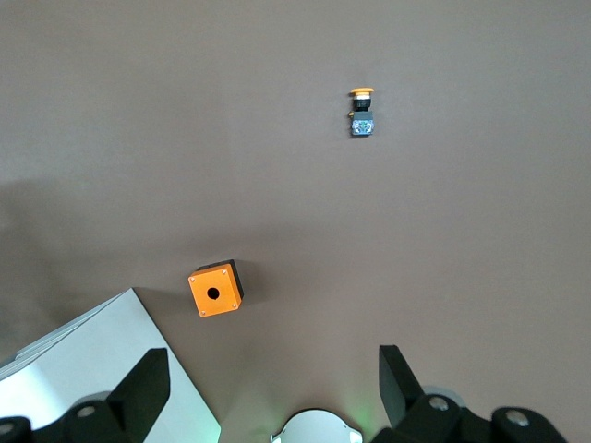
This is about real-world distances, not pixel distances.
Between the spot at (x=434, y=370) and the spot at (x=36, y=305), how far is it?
804 mm.
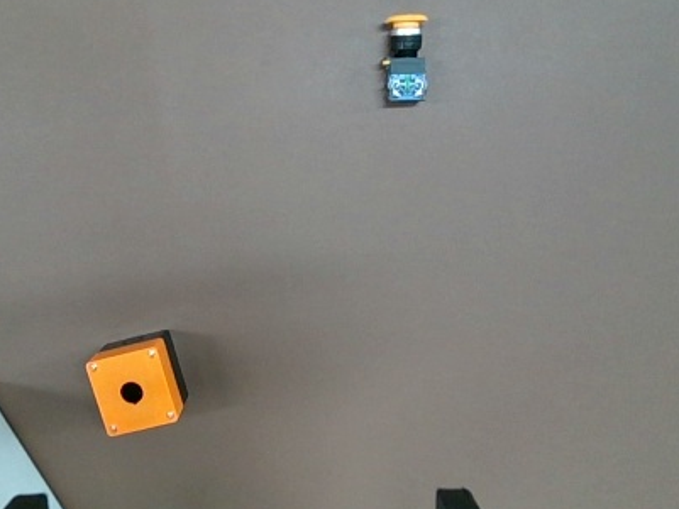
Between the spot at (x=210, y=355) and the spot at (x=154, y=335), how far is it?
61 mm.
